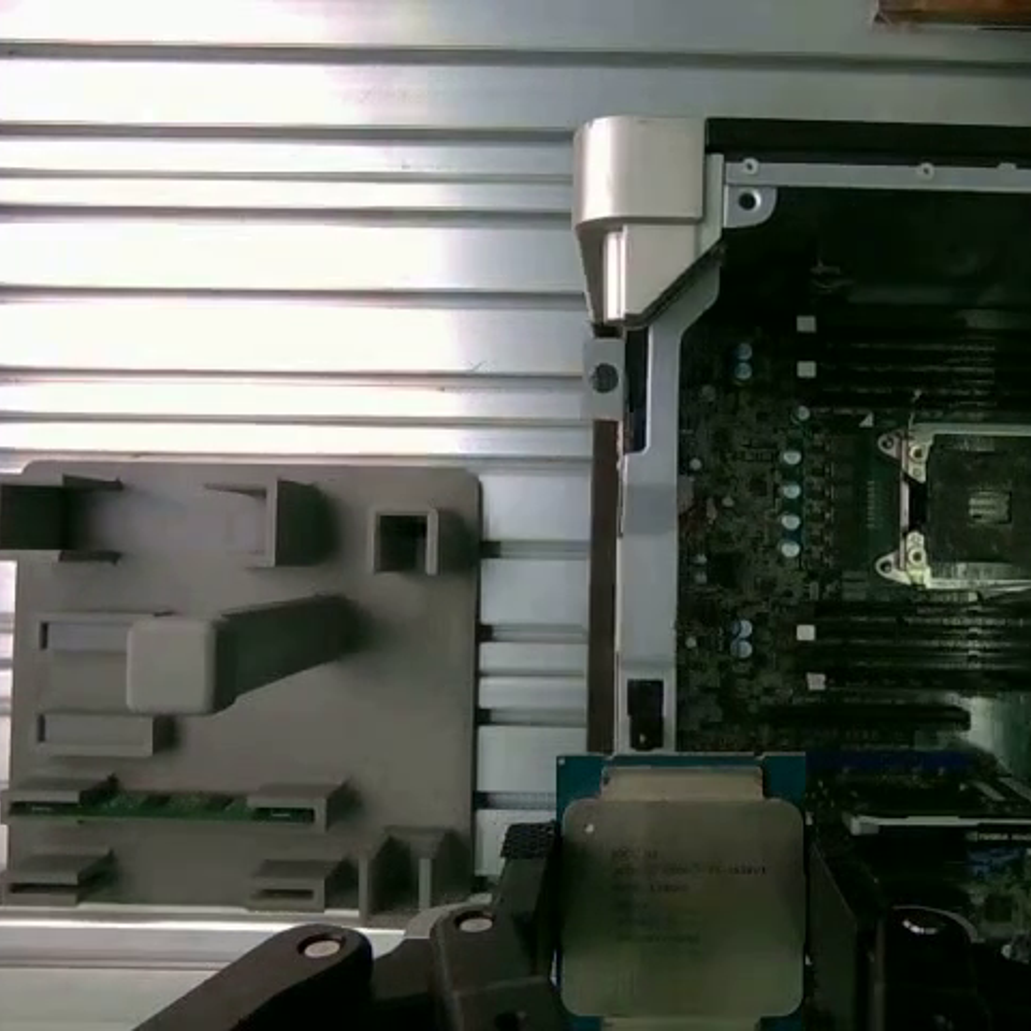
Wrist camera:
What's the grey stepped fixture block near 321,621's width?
About 219 mm.

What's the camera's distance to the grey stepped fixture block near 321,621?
About 374 mm.

